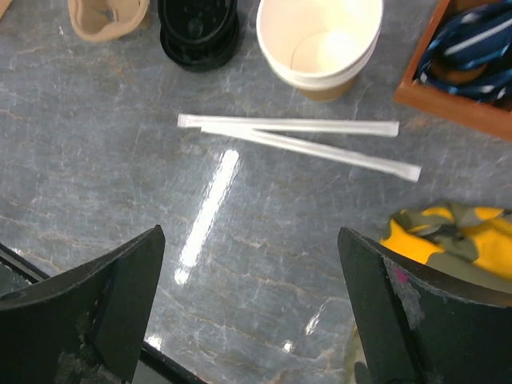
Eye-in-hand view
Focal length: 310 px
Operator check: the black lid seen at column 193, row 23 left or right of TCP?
left

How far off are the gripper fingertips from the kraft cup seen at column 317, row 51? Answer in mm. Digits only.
226

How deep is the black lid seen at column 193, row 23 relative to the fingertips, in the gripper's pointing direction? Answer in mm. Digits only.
281

